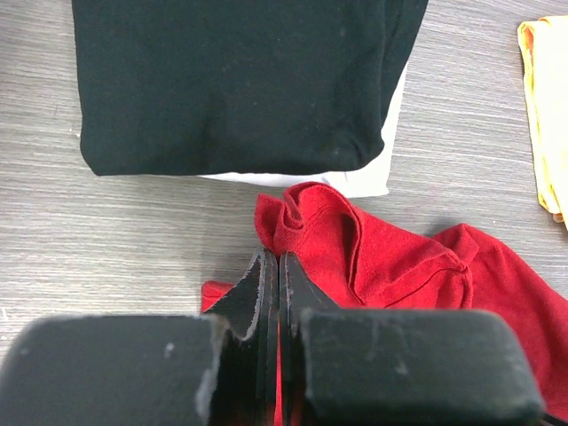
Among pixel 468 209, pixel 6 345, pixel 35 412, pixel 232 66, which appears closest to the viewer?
pixel 35 412

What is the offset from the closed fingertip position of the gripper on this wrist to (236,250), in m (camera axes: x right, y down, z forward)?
(-0.038, 0.012, 0.146)

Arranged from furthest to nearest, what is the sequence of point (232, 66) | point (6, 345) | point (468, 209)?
1. point (468, 209)
2. point (6, 345)
3. point (232, 66)

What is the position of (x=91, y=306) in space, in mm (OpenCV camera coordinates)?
(-150, 71, 269)

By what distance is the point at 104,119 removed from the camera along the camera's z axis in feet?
0.775

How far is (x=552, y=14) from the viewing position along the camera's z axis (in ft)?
1.233

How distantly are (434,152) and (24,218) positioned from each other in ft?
1.175

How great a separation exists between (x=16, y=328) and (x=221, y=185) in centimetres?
18.7

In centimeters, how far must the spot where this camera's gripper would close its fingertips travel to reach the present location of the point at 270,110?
13.0

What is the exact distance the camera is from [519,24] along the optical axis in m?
0.366

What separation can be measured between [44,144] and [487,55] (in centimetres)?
41.9

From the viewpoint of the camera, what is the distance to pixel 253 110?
240 mm

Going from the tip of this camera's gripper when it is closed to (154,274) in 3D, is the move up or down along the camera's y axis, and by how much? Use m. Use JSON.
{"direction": "down", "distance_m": 0.030}

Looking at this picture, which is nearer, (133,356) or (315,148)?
(133,356)

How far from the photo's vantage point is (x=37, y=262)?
26.1 cm

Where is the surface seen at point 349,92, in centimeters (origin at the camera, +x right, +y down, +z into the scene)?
(4.6, -8.7, 24.8)

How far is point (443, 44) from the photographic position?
345 millimetres

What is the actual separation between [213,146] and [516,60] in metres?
0.340

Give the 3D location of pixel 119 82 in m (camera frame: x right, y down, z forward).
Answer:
(-0.112, -0.089, 0.233)

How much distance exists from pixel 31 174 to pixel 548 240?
0.492 meters

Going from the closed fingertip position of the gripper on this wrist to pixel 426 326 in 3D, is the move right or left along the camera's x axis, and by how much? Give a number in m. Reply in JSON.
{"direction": "right", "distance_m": 0.017}

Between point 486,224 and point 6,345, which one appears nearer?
point 6,345

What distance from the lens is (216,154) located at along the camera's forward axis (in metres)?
0.249

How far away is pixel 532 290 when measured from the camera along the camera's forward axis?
0.337m

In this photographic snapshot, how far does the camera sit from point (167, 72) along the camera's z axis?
231 mm

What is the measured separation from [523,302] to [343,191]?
0.222 meters

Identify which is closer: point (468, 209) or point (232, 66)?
point (232, 66)
